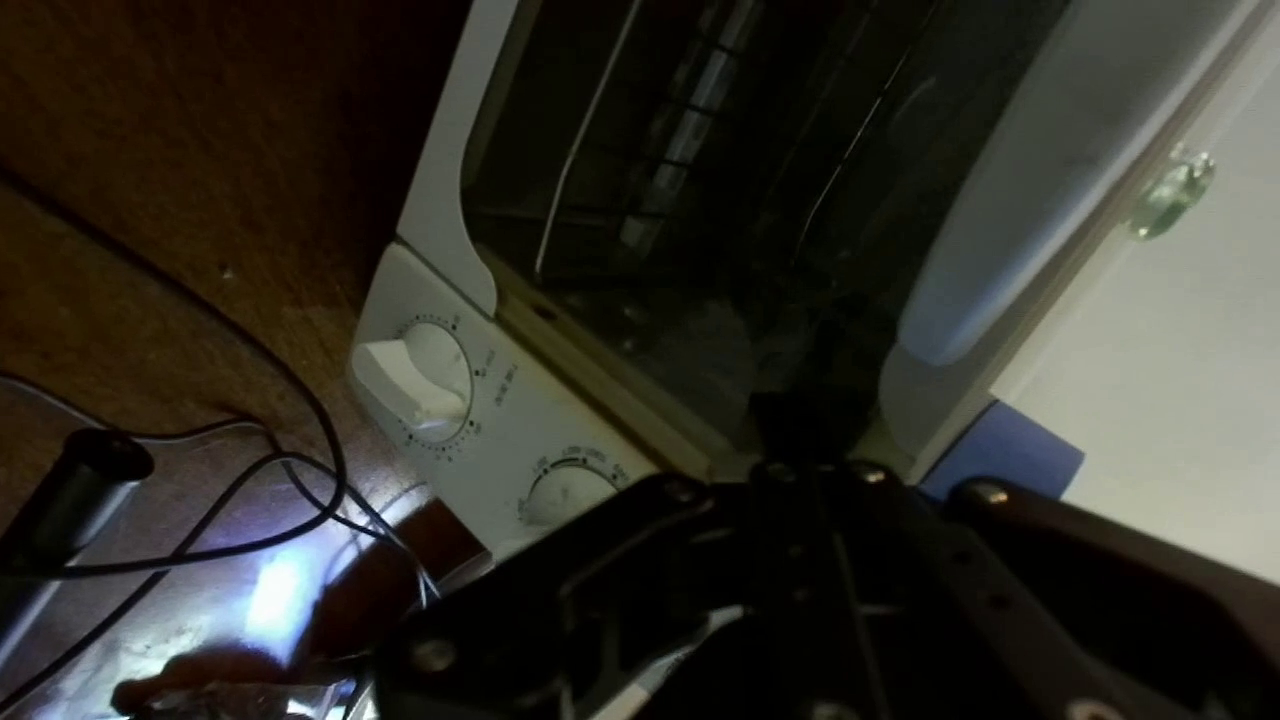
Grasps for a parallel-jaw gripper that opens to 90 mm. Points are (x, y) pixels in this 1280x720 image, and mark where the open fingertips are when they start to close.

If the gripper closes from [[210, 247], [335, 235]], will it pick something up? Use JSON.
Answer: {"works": false, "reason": "misses"}

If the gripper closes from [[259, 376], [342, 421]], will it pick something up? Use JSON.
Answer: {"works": false, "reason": "slips"}

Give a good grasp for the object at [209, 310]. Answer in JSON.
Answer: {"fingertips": [[252, 401], [334, 368]]}

